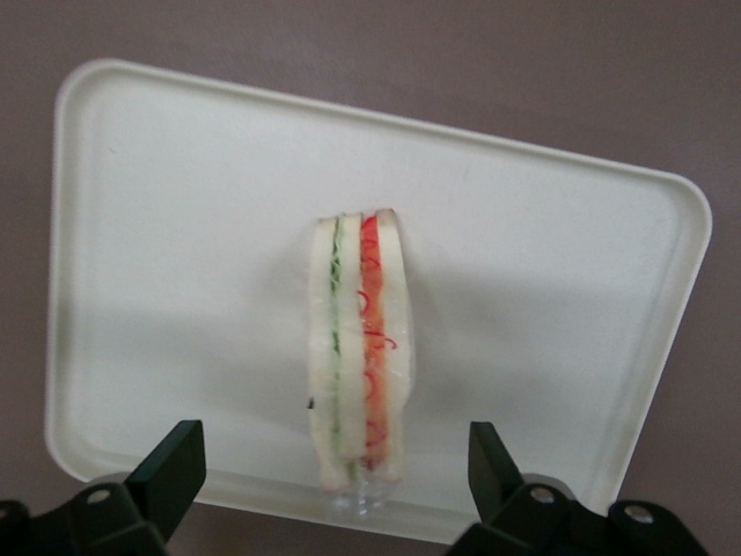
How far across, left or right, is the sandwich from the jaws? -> Right: 7 millimetres.
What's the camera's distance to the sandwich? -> About 223 millimetres.
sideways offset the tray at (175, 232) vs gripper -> Left: 108 millimetres.
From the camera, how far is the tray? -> About 273 millimetres.
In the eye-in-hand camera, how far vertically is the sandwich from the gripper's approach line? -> Up: 10 millimetres.
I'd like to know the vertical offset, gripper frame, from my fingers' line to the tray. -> Up: 65 millimetres.
